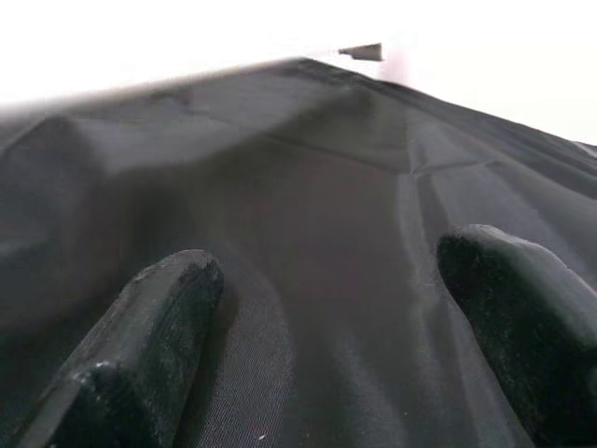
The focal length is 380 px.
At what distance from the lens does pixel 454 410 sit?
0.10 metres

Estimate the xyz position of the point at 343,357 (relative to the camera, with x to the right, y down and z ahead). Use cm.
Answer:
(1.3, 4.0, 10.9)

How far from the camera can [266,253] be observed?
138 mm

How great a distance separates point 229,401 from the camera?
9.0cm

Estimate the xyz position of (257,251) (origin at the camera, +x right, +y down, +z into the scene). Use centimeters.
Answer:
(-1.5, 1.2, 13.7)

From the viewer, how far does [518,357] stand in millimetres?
70

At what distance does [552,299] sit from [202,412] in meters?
0.08

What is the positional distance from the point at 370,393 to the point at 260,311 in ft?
0.13

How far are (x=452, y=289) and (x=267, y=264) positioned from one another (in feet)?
0.20

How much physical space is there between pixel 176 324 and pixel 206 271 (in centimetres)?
1.8

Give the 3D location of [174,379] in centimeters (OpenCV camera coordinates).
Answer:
(-2.3, 3.0, 7.1)

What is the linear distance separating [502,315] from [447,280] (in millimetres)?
24

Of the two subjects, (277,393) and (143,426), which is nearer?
(143,426)

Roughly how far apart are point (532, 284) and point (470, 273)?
0.02 m

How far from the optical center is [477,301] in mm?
85

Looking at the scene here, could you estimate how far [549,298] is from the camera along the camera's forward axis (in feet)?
0.21

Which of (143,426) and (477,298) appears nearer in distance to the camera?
(143,426)

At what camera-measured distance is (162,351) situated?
0.220 feet

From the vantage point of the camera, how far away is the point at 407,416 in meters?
0.10

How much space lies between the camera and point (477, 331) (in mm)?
86
